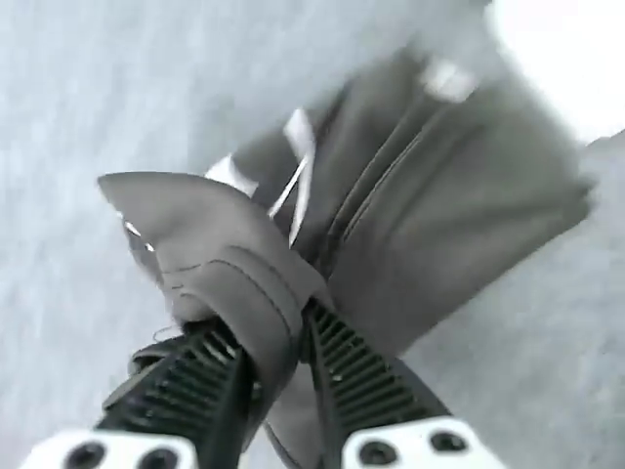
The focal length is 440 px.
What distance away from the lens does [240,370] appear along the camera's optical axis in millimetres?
101

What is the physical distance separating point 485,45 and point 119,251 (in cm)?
22.4

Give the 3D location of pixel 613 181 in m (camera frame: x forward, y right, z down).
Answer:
(0.239, 0.168, -0.027)

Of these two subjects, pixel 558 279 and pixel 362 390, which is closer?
pixel 362 390

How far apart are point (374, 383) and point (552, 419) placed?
0.203 metres

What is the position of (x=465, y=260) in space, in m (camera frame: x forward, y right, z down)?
(0.227, 0.084, 0.015)

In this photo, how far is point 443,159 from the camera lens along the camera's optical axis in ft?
0.750

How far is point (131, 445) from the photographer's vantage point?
0.071 m

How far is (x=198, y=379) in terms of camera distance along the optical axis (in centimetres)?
9.3

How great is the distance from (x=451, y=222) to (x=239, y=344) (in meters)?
0.155

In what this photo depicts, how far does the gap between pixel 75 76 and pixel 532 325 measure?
27.9 cm

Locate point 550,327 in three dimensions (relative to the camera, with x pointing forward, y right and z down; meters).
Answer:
(0.239, 0.133, 0.052)

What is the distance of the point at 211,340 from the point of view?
0.343ft

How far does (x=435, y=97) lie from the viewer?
232mm

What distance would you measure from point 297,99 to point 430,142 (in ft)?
0.240

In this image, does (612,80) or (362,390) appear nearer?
(362,390)

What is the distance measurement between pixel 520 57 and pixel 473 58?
0.023 meters

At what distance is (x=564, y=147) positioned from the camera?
0.775ft

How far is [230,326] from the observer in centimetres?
10.7

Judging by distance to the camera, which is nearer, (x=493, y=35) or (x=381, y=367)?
(x=381, y=367)

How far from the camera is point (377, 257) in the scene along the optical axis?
0.728ft
